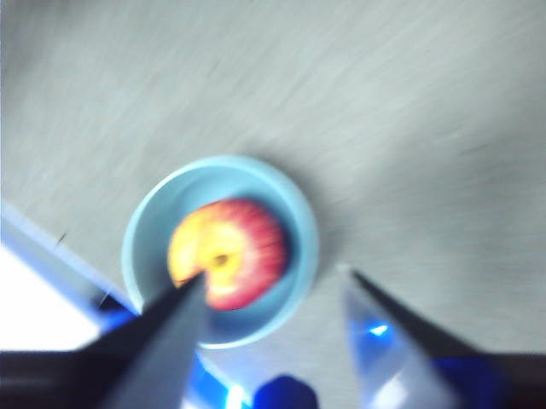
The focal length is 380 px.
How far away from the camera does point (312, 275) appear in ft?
0.989

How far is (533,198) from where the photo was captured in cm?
30.2

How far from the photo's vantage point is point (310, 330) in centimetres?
9.8

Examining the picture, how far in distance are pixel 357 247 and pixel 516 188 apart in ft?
0.435

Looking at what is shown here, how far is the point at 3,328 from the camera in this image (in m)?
0.308

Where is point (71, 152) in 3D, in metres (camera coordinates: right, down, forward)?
(-0.167, -0.040, 0.310)

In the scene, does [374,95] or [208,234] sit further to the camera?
[374,95]

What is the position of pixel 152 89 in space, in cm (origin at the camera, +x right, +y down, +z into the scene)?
(-10.3, -9.3, 31.3)

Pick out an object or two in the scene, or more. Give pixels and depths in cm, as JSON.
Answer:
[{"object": "apple", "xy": [229, 253], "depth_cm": 24.0}, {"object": "bowl", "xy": [298, 224], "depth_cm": 26.8}]

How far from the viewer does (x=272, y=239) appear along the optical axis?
0.796 feet

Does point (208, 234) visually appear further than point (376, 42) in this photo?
No

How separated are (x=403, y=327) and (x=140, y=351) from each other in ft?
0.155

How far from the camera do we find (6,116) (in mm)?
313

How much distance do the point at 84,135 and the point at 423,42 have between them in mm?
283

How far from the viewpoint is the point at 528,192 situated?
0.303 meters

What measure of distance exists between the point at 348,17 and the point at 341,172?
0.127 meters

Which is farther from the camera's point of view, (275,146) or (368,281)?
(275,146)

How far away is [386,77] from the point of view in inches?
12.22
